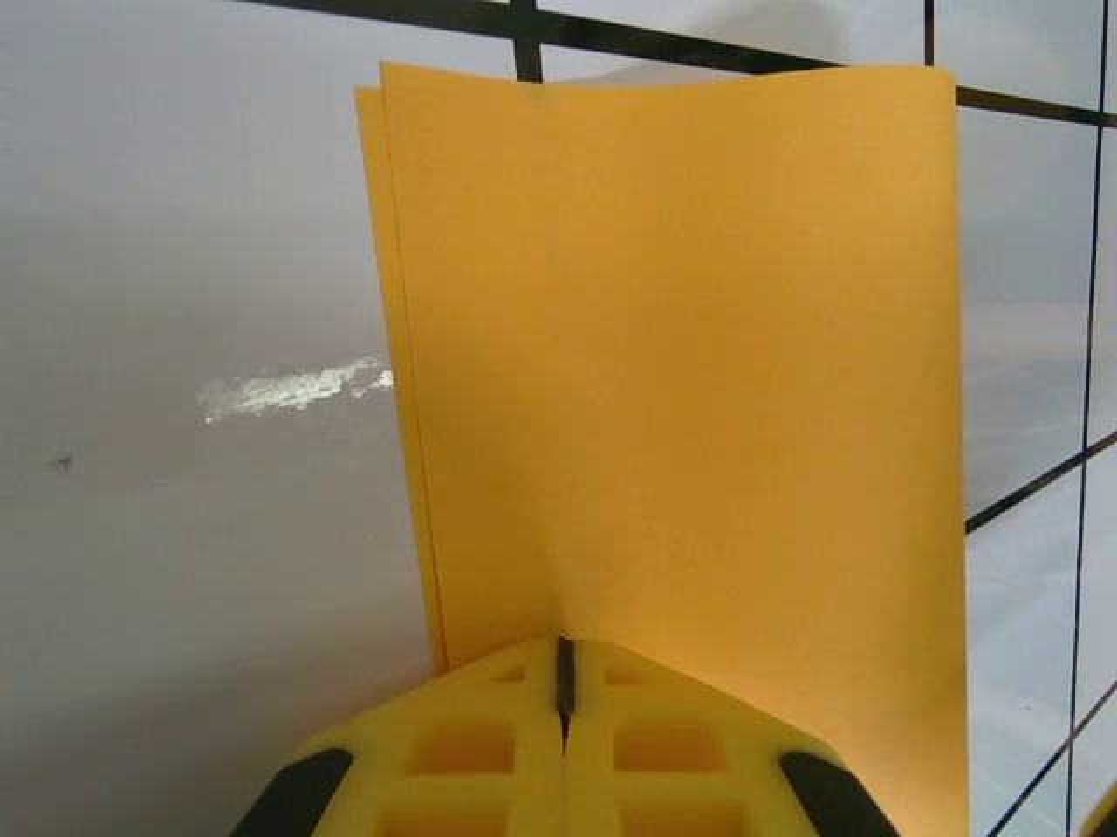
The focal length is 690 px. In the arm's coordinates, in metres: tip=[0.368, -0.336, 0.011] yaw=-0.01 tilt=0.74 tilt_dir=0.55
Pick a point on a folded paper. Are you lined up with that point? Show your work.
Folded paper: at (681, 349)
Where the gripper would land, going straight down: (553, 666)
Offset right in the image ≈ 0.020 m
Offset up in the image ≈ 0.044 m
Image right, in the arm's axes = (cos(yaw), sin(yaw)) = (cos(-0.01), sin(-0.01)) = (1.000, -0.010)
Image up, in the arm's axes = (-sin(yaw), cos(yaw)) = (0.010, 1.000)
Move = offset right × image right + offset up × image up = 0.020 × (1.000, -0.010) + 0.044 × (0.010, 1.000) = (0.020, 0.044) m
Goal = tip + move = (0.368, -0.336) + (0.020, 0.044) = (0.388, -0.292) m
Length of the move = √(0.020² + 0.044²) = 0.048 m
Lined up (within 0.02 m)? 0.048 ≥ 0.02, so no
